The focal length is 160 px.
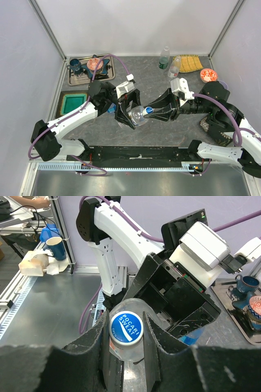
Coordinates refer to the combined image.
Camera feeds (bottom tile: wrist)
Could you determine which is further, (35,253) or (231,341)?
(35,253)

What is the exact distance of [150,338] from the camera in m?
0.088

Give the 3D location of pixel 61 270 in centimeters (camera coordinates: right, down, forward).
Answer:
(-36.9, -12.8, 85.2)

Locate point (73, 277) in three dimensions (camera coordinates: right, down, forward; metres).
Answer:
(-0.294, -0.086, 0.835)

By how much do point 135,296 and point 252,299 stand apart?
0.685 m

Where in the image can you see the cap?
(126, 327)

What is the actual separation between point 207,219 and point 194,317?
680 millimetres

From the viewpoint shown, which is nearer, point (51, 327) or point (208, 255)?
point (208, 255)

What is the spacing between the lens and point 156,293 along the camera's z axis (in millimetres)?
221

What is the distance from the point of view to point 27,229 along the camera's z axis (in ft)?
3.714

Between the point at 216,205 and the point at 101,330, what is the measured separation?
0.777m

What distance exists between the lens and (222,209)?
26.12 inches

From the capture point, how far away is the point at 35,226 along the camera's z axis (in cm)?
115.6

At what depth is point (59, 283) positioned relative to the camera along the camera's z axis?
2.640ft

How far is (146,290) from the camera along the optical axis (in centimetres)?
22.8

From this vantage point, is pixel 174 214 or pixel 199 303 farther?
pixel 174 214

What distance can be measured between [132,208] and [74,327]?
548 millimetres

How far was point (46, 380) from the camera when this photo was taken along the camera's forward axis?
0.100 feet
